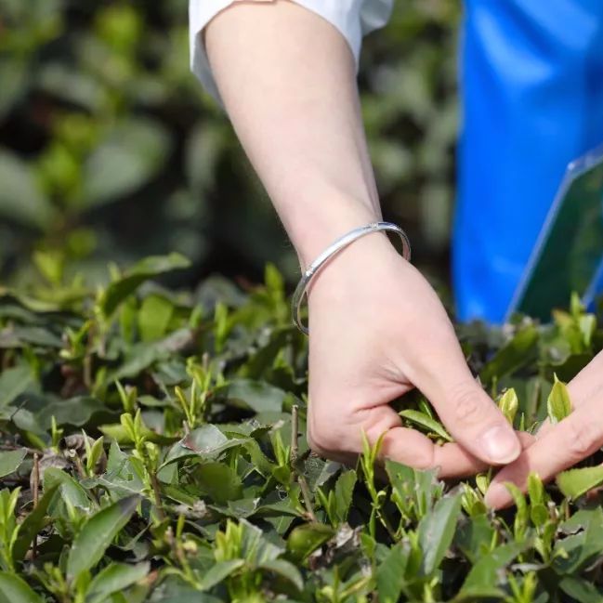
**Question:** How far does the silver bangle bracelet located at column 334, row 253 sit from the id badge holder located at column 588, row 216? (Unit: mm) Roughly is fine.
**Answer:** approx 264 millimetres

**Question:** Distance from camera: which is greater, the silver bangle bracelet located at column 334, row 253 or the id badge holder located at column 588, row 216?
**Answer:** I'd go with the id badge holder.

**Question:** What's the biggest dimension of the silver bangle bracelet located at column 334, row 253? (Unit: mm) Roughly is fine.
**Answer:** Best guess, 55 millimetres.

